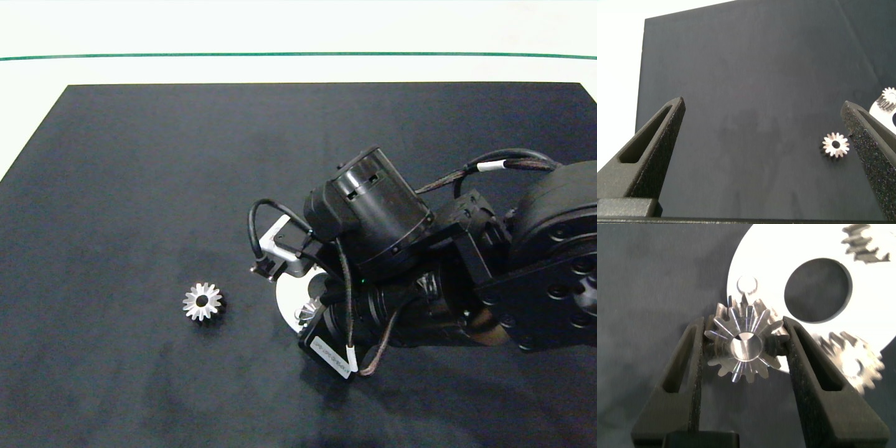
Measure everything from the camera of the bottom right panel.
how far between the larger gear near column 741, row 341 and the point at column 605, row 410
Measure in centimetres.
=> 19.4 centimetres.
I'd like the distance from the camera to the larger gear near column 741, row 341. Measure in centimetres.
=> 11.3 centimetres.
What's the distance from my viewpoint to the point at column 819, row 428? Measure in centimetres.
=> 7.5 centimetres.
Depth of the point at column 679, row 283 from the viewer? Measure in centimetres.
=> 18.1 centimetres.
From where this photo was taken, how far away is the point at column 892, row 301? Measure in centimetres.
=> 17.7 centimetres.
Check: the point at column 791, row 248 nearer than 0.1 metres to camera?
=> No.
